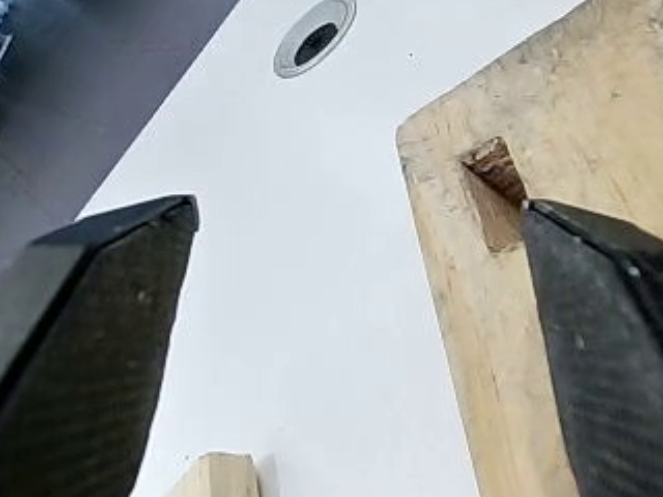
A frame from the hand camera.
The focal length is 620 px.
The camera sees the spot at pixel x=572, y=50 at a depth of 6.6 in.
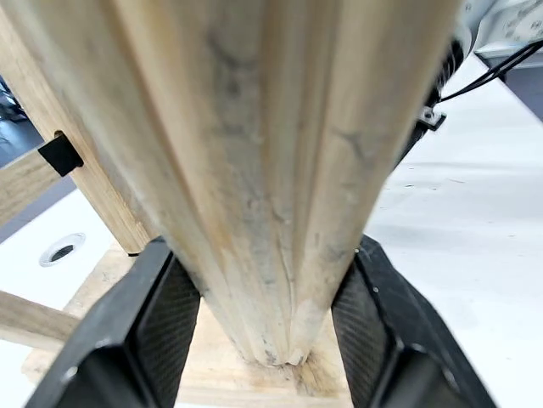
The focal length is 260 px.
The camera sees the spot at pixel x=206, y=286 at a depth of 2.9 in.
